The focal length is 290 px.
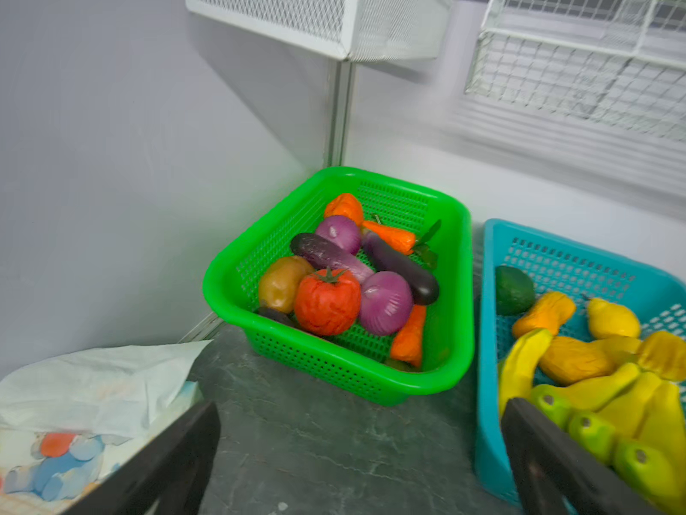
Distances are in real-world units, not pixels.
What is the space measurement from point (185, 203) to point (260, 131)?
129mm

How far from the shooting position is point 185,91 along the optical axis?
269 mm

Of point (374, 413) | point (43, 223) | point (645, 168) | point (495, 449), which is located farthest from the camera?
point (645, 168)

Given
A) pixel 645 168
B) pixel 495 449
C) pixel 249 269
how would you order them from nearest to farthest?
pixel 495 449 < pixel 249 269 < pixel 645 168

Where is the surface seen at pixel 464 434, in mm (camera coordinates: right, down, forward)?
(123, 168, 290)

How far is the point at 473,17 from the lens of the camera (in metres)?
0.377

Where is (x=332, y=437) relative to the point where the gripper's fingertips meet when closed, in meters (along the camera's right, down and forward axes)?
(-0.012, 0.109, 0.182)

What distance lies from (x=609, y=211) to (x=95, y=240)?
2.028 feet

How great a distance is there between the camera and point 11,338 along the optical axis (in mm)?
227

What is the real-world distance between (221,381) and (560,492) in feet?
0.992

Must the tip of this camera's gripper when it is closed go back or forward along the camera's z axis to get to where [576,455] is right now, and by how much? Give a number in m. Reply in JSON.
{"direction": "back", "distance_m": 0.027}

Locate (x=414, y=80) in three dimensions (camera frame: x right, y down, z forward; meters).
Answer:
(0.113, -0.259, 0.445)

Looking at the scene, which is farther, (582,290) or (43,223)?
(582,290)

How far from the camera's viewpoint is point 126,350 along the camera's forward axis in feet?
0.891

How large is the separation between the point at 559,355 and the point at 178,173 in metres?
0.452

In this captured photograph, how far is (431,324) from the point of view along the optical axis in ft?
1.149

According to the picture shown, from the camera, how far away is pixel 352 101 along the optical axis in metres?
0.501

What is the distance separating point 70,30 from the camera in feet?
0.619

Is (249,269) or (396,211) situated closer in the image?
(249,269)

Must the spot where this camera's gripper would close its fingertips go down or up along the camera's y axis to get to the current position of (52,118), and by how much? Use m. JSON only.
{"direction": "up", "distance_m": 0.136}

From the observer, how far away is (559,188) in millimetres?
420

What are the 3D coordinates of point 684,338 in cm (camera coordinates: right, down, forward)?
(40.6, 9.0, 32.7)

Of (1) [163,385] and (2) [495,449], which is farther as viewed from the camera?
(1) [163,385]

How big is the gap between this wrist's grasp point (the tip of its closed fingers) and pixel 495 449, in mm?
142

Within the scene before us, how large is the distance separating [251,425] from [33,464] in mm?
141

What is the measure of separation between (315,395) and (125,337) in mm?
202

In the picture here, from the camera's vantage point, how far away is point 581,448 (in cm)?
7.1
